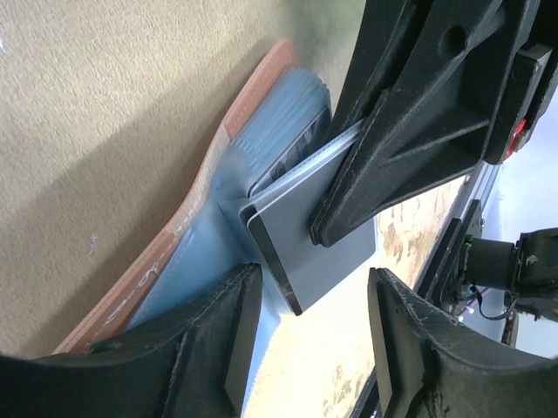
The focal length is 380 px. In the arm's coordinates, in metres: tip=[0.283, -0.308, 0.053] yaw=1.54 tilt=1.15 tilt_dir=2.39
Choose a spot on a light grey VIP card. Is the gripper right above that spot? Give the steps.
Light grey VIP card: at (308, 266)
Going straight down, the gripper lands at: (297, 270)
Error right in the picture ≈ 0.006 m
Error up in the picture ≈ 0.000 m
Picture right, in the arm's axes = (cos(yaw), sin(yaw)) = (cos(1.54), sin(1.54)) = (0.031, 1.000)
Picture up, in the arm's axes = (-sin(yaw), cos(yaw)) = (-1.000, 0.031)
Move = error right × picture right + error up × picture up = 0.006 × (0.031, 1.000) + 0.000 × (-1.000, 0.031) = (0.000, 0.006) m
New position = tip + move = (0.283, -0.308) + (0.000, 0.006) = (0.283, -0.302) m
Distance to move = √(0.000² + 0.006²) = 0.006 m
Lined up (within 0.02 m)? 0.006 < 0.02, so yes
